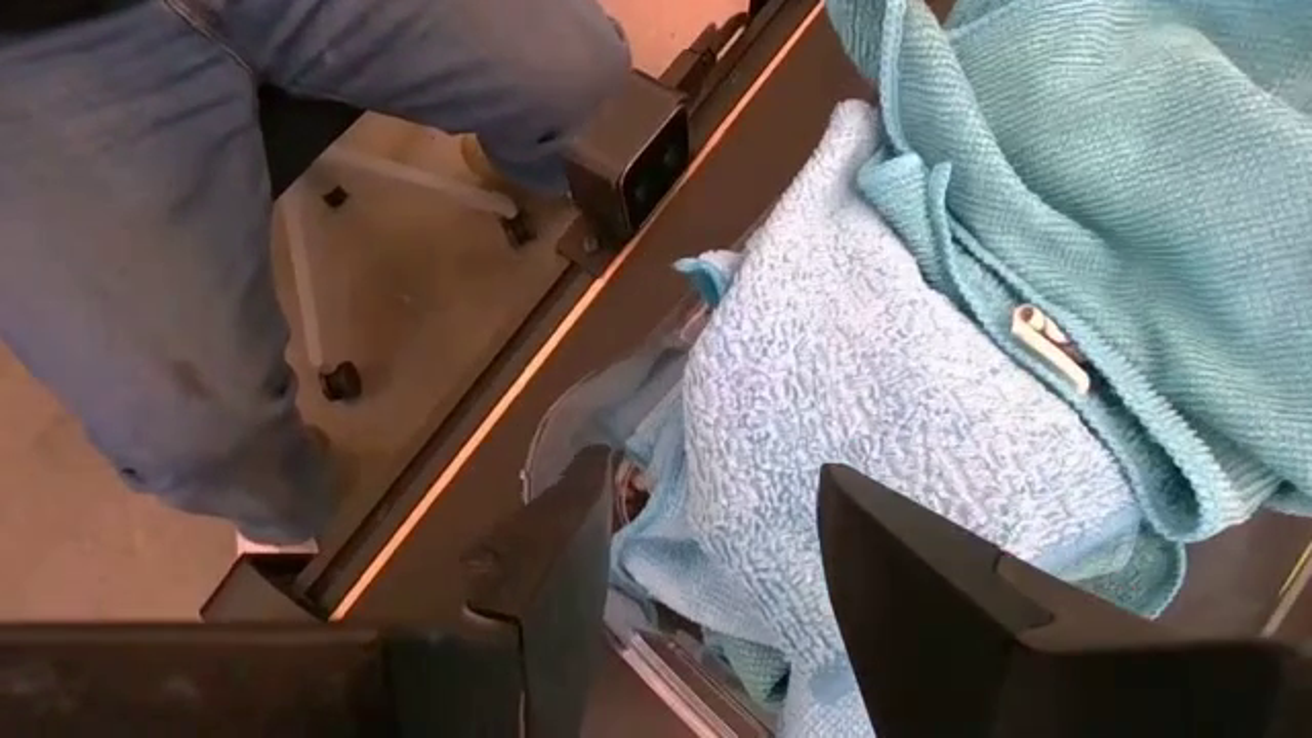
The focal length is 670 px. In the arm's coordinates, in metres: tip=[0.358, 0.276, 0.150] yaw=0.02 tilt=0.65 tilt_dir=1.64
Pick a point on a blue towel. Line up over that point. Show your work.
Blue towel: pixel (845, 372)
Going straight down, the gripper lands at: (716, 508)
Error right in the image ≈ 0.029 m
Error up in the image ≈ 0.029 m
Image right, in the arm's axes = (cos(yaw), sin(yaw)) = (cos(0.02), sin(0.02)) = (1.000, 0.020)
Image up, in the arm's axes = (-sin(yaw), cos(yaw)) = (-0.020, 1.000)
Move = error right * image right + error up * image up = 0.029 * (1.000, 0.020) + 0.029 * (-0.020, 1.000) = (0.028, 0.030) m
Goal = tip + move = (0.358, 0.276) + (0.028, 0.030) = (0.386, 0.306) m
Distance to move = sqrt(0.028^2 + 0.030^2) = 0.041 m
Lined up before moving (within 0.02 m)? 0.041 >= 0.02, so no
